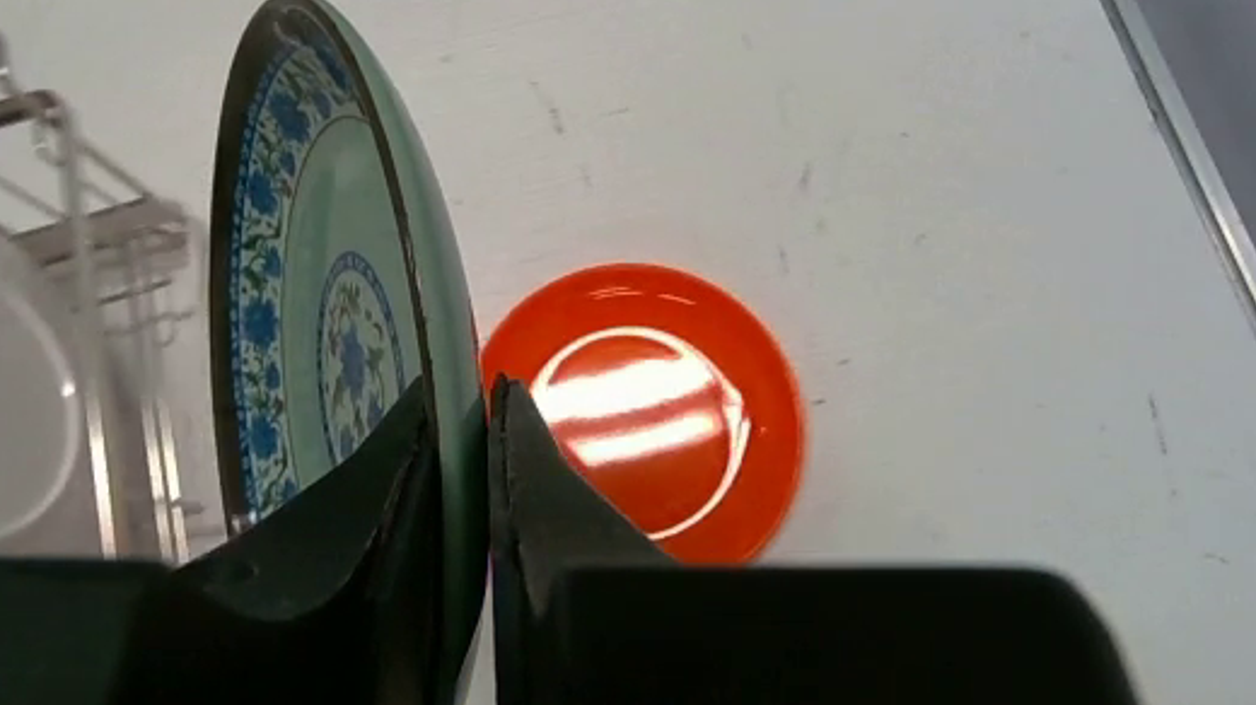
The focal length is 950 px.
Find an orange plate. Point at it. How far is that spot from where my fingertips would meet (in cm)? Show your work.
Where the fingertips would meet: pixel (470, 402), depth ≈ 14.9 cm
Orange plate: pixel (667, 392), depth ≈ 42.5 cm
Forward = object depth − fingertip depth = 42.5 − 14.9 = 27.6 cm
Right of the fingertips ≈ 7.7 cm
Down from the fingertips ≈ 2.6 cm
Distance = √(forward² + right² + down²) = √(27.6² + 7.7² + 2.6²) = 28.8 cm
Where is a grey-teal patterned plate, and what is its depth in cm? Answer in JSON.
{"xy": [341, 305], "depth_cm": 20.9}
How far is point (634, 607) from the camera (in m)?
0.033
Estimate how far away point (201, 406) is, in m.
0.458
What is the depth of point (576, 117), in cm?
48.3
